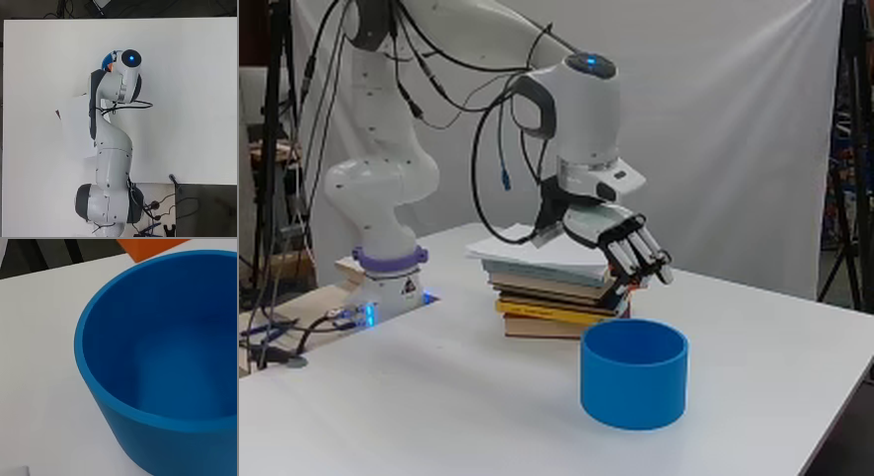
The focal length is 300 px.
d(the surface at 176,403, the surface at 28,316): 9 inches
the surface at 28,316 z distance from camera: 16 inches
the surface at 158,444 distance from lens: 7 inches
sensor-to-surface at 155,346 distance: 12 inches
